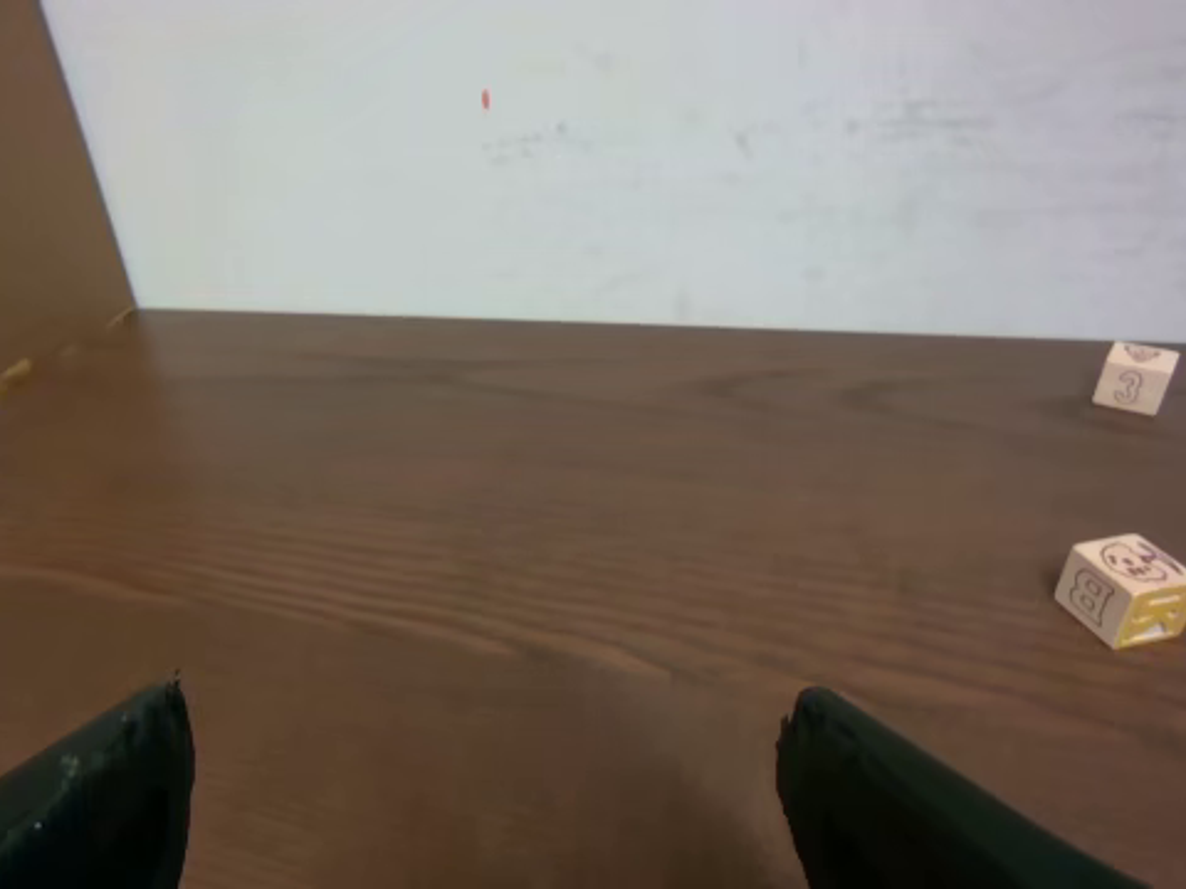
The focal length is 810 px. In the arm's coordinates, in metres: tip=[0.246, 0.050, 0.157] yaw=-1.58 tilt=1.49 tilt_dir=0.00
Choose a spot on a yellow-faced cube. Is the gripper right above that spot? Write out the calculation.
Yellow-faced cube: at (1127, 591)
Going straight down, the gripper lands: below the picture
Offset right in the picture ≈ 0.231 m
Offset up in the picture ≈ 0.165 m
Picture right, in the arm's axes = (cos(yaw), sin(yaw)) = (cos(-1.58), sin(-1.58)) = (-0.009, -1.000)
Picture up, in the arm's axes = (-sin(yaw), cos(yaw)) = (1.000, -0.009)
Move = offset right × picture right + offset up × picture up = 0.231 × (-0.009, -1.000) + 0.165 × (1.000, -0.009) = (0.163, -0.232) m
New position = tip + move = (0.246, 0.050) + (0.163, -0.232) = (0.409, -0.182) m
Length of the move = √(0.163² + (-0.232)²) = 0.284 m
Lined up (within 0.02 m)? 0.284 ≥ 0.02, so no
